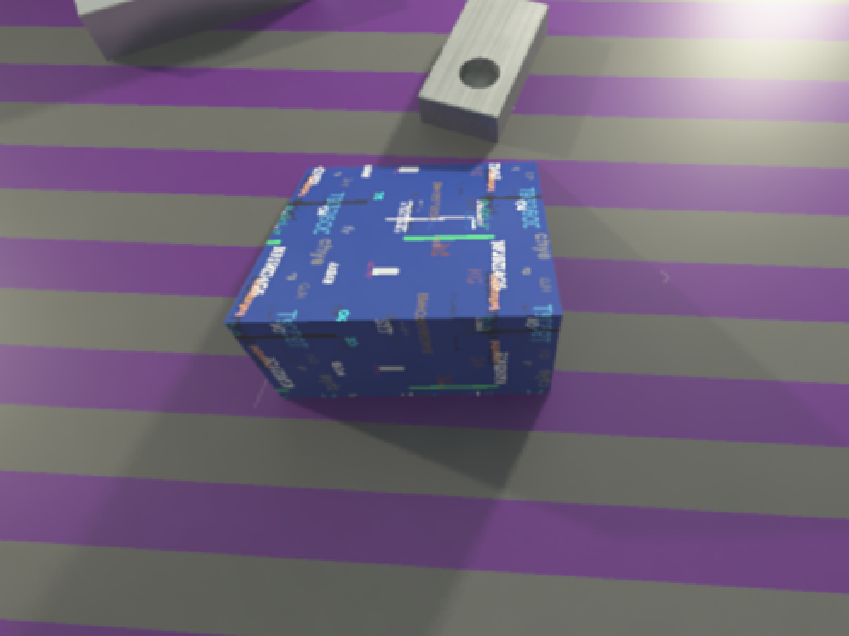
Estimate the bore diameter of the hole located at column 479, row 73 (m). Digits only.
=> 0.017
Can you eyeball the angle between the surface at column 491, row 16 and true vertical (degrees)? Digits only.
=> 90
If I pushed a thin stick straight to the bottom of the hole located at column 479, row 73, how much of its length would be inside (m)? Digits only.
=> 0.007
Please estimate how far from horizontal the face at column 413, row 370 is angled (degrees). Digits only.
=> 90
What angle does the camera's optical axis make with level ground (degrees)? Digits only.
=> 64
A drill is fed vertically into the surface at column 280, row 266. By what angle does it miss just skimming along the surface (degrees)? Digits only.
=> 58
